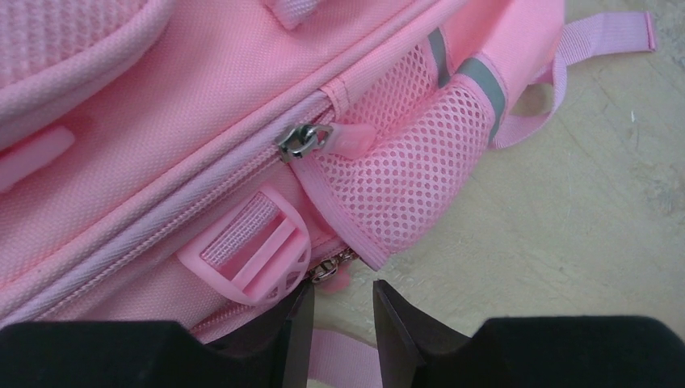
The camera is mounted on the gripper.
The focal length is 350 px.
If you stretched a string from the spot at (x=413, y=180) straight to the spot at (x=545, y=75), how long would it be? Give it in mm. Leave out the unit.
146
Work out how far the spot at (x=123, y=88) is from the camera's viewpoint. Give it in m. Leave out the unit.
0.076
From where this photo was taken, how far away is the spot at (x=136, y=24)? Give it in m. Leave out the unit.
0.066
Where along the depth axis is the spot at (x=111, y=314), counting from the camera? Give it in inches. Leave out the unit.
3.4
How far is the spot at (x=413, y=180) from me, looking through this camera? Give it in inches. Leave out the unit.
4.7
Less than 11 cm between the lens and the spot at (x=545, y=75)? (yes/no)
No
